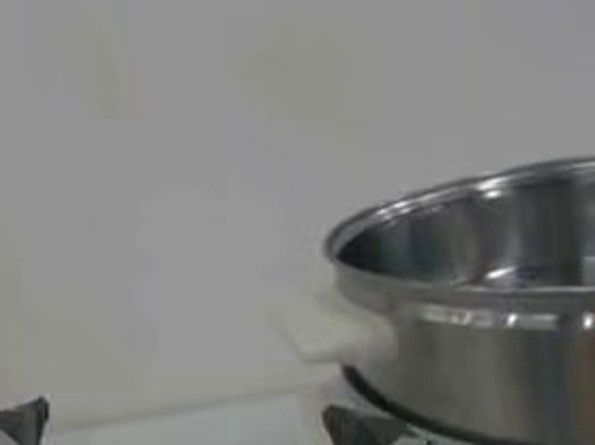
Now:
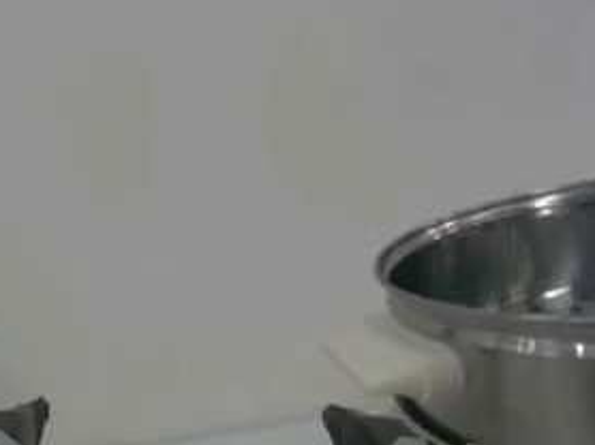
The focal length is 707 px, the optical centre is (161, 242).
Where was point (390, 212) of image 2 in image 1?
[354, 194]
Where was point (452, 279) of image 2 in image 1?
[398, 255]
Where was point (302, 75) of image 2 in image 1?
[269, 58]
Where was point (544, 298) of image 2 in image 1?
[488, 275]
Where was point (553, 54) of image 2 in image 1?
[513, 41]
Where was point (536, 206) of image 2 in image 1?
[482, 188]
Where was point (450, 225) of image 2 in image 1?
[401, 206]
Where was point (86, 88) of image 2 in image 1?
[57, 68]
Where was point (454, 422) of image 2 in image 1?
[388, 389]
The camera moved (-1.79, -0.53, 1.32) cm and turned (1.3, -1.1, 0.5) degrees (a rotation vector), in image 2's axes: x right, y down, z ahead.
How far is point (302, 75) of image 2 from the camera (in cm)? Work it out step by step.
In image 1: (269, 58)
Lens distortion: small
Corrected for the turn = (269, 58) rotated by (-1.3, 1.1, -0.5) degrees = (281, 74)
Parallax in x = 281 - 302 = -21 px
Pixels from centre = 281 - 161 = 120 px
Depth = (focal length × move right - pixels from centre × move ahead) / parallax = (707 × (-1.79) - 120 × 1.32) / (-21) = (-1265.53 - 158.4) / (-21) = -1423.93 / (-21) = 67.8 cm
